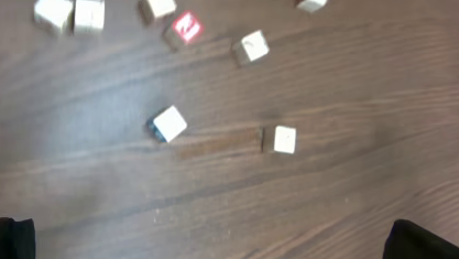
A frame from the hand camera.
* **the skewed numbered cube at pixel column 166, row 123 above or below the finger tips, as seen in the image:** Above
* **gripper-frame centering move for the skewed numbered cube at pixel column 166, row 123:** 31 millimetres to the left; 119 millimetres down
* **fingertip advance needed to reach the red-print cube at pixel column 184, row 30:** 357 millimetres
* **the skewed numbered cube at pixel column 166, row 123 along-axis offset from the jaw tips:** 289 millimetres
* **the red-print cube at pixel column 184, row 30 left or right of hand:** Left
